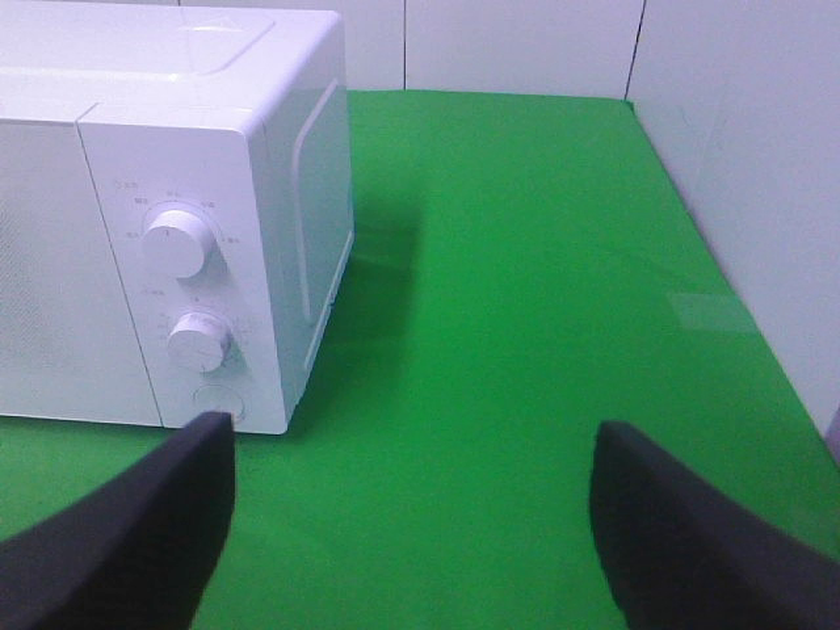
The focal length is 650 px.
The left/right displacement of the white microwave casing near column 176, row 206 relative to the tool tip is 0.133 m to the left.
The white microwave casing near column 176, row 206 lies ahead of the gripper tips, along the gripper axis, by 0.268 m.
